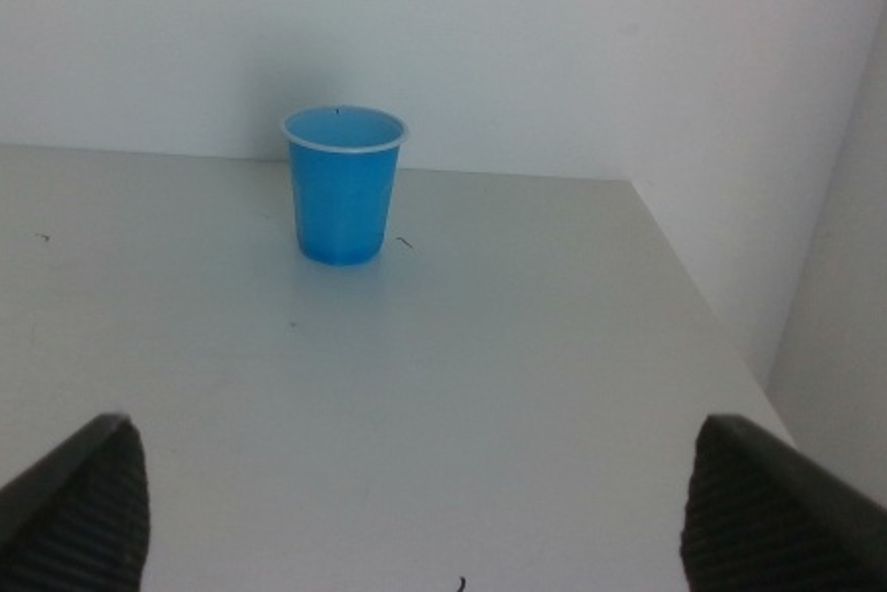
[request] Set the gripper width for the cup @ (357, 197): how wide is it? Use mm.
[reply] 56 mm
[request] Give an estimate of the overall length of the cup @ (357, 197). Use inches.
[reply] 3.8 in
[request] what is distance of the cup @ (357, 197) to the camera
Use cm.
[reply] 49.6 cm
